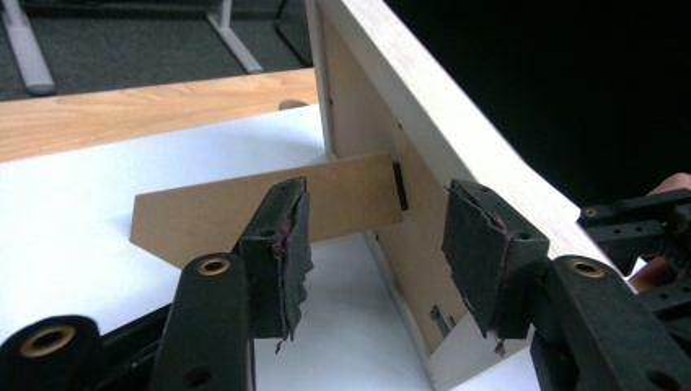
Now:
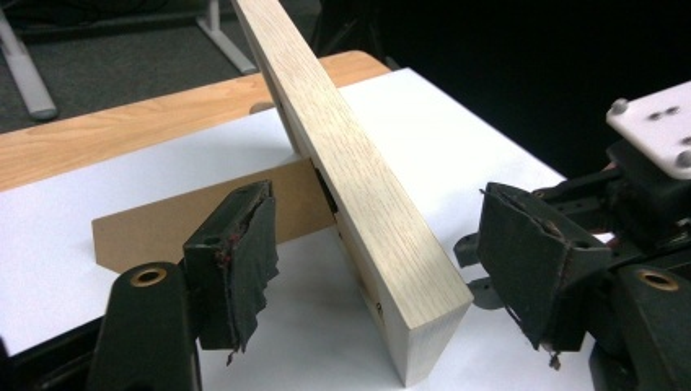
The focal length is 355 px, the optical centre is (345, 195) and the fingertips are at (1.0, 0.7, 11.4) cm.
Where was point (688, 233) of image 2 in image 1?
out of view
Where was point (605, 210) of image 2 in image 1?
[669, 237]
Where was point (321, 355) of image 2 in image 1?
[357, 356]
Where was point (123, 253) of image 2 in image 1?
[162, 232]
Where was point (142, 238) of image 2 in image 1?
[187, 219]
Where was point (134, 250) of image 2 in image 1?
[175, 230]
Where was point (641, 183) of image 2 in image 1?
out of view
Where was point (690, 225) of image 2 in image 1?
out of view
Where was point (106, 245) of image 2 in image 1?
[145, 222]
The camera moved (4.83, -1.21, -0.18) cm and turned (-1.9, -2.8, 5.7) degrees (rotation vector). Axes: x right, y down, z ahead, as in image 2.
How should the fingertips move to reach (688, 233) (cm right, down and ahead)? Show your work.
Match in image 1: out of view, so can't triangulate
Estimated depth: about 17.6 cm
Right of the camera: about 17.2 cm
Down from the camera: about 1.9 cm
From the fingertips = (right, down, depth) - fingertips = (17.2, 1.9, 17.6) - (1.0, 0.7, 11.4) = (16.2, 1.2, 6.2) cm
If I closed now, would that point be between the fingertips? no
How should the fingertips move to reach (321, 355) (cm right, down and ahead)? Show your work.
Match in image 1: (357, 356)
Lens distortion: small
Corrected for the turn = (357, 356) rotated by (1.9, 2.8, -5.7) degrees = (389, 340)
Shift in x = 389 - 321 = 68 px
Pixels from centre = 389 - 345 = 44 px
Depth = (focal length * move right - pixels from centre * move ahead) / shift = (355 * 4.83 - 44 * (-0.18)) / 68 = (1714.65 - (-7.92)) / 68 = 1722.57 / 68 = 25.3 cm
Right of the camera = (x - centre x) * depth / focal length = (321 - 345) * 25.3 / 355 = -1.7 cm
Down from the camera = (y - centre y) * depth / focal length = (355 - 195) * 25.3 / 355 = 11.4 cm
From the fingertips = (right, down, depth) - fingertips = (-1.7, 11.4, 25.3) - (1.0, 0.7, 11.4) = (-2.7, 10.7, 13.9) cm
If I closed now, would that point be between the fingertips? no
